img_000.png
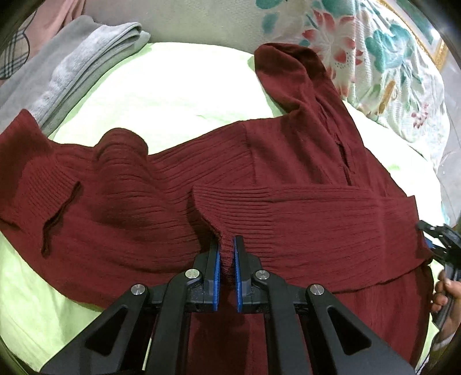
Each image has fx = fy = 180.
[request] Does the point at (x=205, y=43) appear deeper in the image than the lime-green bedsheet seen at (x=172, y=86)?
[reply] Yes
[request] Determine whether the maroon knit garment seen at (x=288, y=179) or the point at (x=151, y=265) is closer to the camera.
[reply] Going with the point at (x=151, y=265).
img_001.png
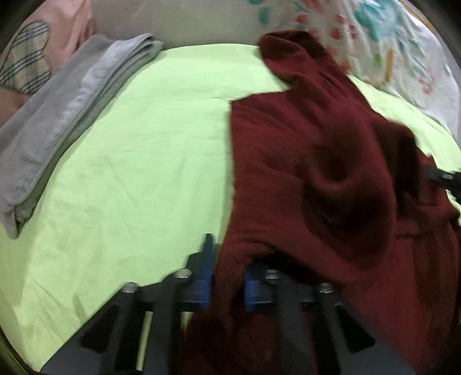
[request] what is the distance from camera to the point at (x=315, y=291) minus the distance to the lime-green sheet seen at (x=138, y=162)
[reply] Just about -3.9 inches.
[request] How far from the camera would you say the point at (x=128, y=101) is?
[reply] That's 9.0 inches.
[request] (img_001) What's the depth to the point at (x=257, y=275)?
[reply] Estimated at 3.1 inches.
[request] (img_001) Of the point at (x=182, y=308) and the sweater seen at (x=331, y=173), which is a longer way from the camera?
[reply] The farther one is the sweater seen at (x=331, y=173).
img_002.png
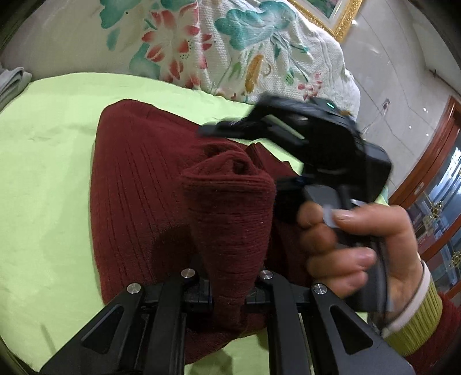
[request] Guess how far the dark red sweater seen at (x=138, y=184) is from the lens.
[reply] 5.4 inches from the camera.
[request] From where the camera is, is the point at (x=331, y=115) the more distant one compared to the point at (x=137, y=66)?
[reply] No
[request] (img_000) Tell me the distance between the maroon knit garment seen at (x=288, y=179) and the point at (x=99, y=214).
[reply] Somewhere around 6.8 inches.
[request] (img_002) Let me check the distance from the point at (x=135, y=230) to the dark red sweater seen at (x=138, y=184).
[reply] 1.6 inches or so.
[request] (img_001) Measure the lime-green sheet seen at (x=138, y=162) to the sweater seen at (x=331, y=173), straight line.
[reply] My estimate is 7.3 inches.
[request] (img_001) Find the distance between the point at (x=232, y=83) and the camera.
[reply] The camera is 9.3 inches from the point at (x=232, y=83).
